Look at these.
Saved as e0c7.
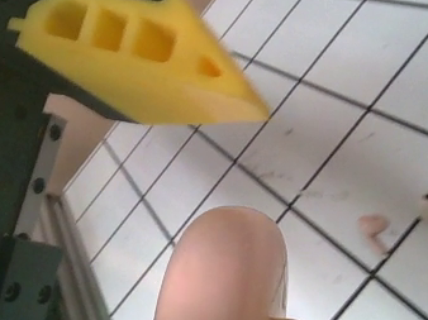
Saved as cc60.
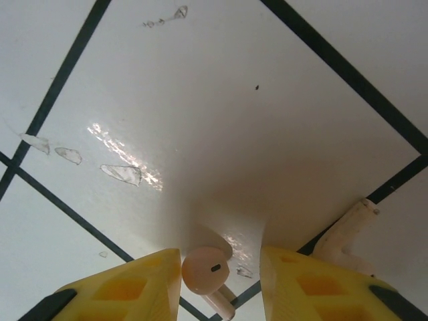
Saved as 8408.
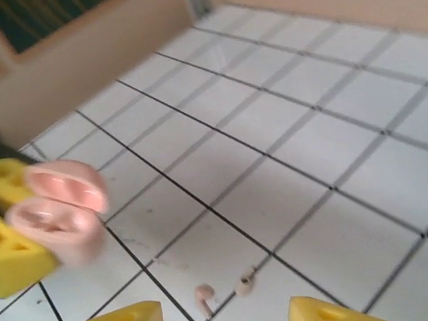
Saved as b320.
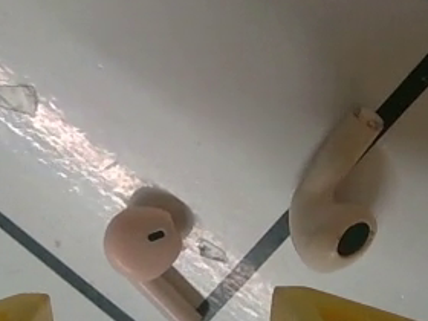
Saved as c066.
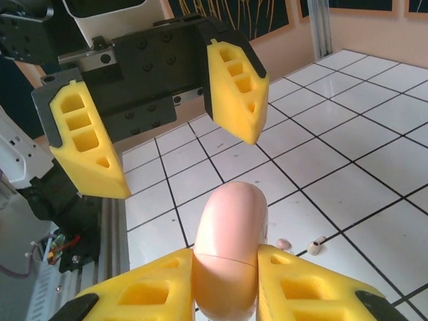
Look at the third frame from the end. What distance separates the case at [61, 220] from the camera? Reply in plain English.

The case at [61, 220] appears at a camera distance of 7 inches.

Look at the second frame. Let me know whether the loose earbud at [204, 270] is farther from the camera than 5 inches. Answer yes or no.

no

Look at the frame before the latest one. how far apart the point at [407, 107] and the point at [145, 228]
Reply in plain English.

The straight-line distance between the point at [407, 107] and the point at [145, 228] is 2 inches.

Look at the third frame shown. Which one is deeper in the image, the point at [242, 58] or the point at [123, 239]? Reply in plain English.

Between the point at [123, 239] and the point at [242, 58], the object deeper in the scene is the point at [242, 58].

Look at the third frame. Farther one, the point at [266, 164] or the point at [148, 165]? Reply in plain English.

Looking at the point at [266, 164] and the point at [148, 165], the one further back is the point at [148, 165].

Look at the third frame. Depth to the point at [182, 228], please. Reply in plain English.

The estimated depth of the point at [182, 228] from the camera is 16 inches.

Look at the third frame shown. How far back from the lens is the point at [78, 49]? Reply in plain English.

From the lens, the point at [78, 49] is about 29 inches away.

